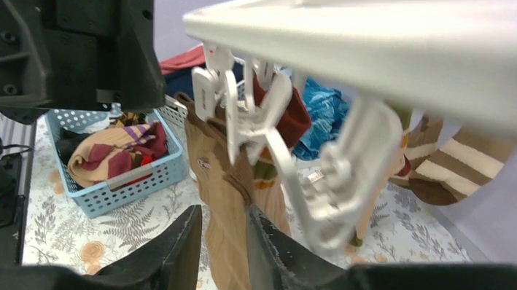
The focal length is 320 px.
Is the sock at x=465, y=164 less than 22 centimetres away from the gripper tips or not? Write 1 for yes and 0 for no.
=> 0
